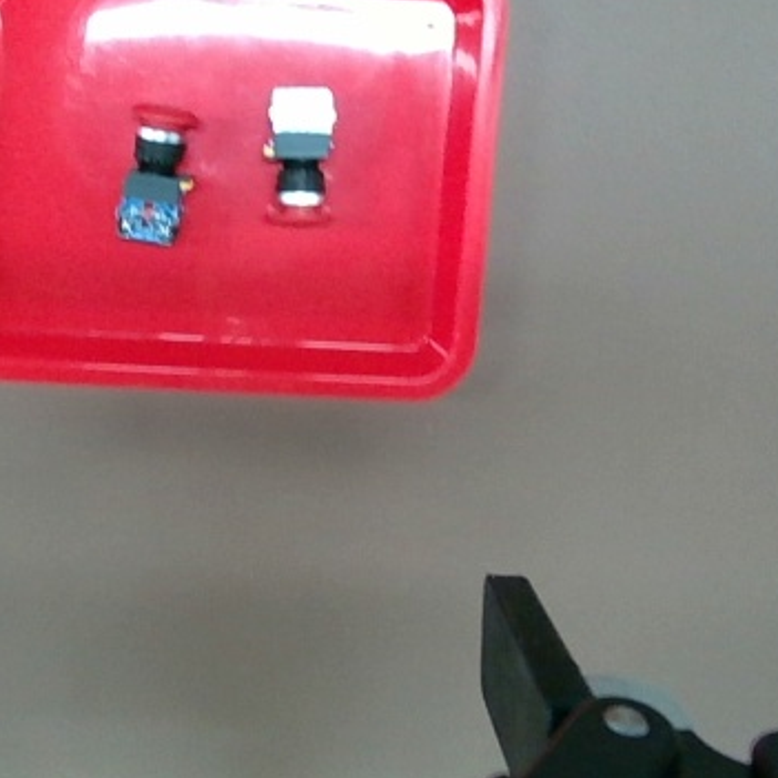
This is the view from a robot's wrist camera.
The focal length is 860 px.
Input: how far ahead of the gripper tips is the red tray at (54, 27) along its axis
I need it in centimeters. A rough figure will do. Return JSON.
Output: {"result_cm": 35}
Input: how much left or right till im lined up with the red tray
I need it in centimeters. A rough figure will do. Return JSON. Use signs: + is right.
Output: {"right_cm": -13}
